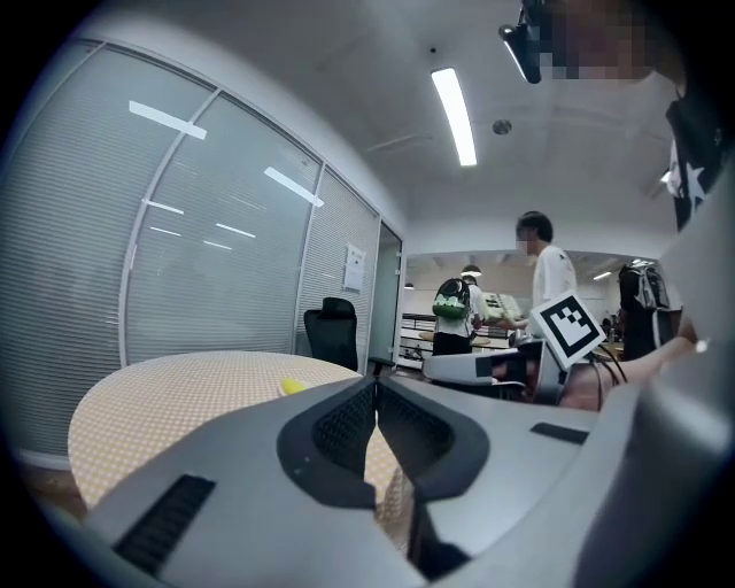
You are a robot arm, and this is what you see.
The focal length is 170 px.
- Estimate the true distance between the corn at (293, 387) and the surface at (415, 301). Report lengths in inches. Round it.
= 138
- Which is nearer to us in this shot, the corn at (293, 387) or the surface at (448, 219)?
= corn at (293, 387)
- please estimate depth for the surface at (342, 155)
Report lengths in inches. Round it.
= 62
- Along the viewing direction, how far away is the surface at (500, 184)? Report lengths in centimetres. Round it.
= 215
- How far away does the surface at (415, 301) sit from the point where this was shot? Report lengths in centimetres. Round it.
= 376
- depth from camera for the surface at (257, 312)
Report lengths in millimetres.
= 1012
